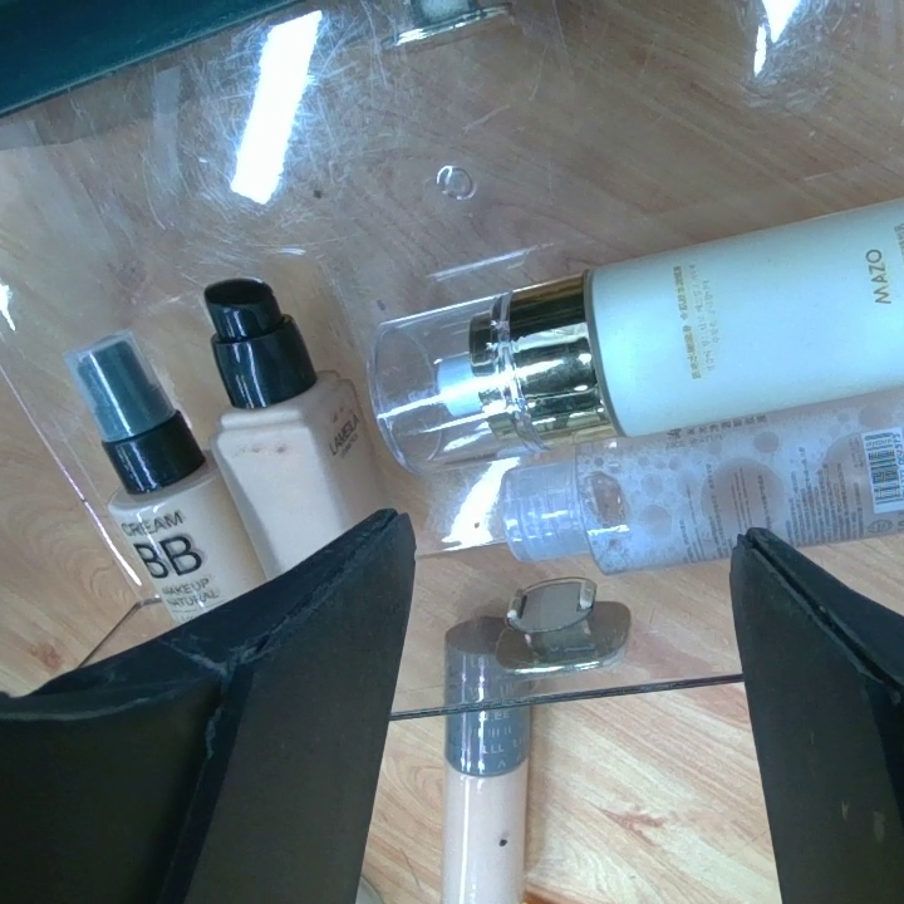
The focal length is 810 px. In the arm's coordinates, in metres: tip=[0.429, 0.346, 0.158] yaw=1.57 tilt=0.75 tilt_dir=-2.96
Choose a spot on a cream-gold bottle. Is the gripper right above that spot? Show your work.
Cream-gold bottle: at (855, 291)
Where the gripper would land: (611, 483)
Gap right in the picture: about 0.055 m
Gap up in the picture: about 0.046 m
Picture right, in the arm's axes = (cos(yaw), sin(yaw)) = (cos(1.57), sin(1.57)) = (0.001, 1.000)
Picture up, in the arm's axes = (-sin(yaw), cos(yaw)) = (-1.000, 0.001)
Move = gap right * picture right + gap up * picture up = 0.055 * (0.001, 1.000) + 0.046 * (-1.000, 0.001) = (-0.046, 0.055) m
New position = tip + move = (0.429, 0.346) + (-0.046, 0.055) = (0.383, 0.401) m
Distance to move = sqrt((-0.046)^2 + 0.055^2) = 0.072 m
Lined up (within 0.02 m)? 0.072 >= 0.02, so no
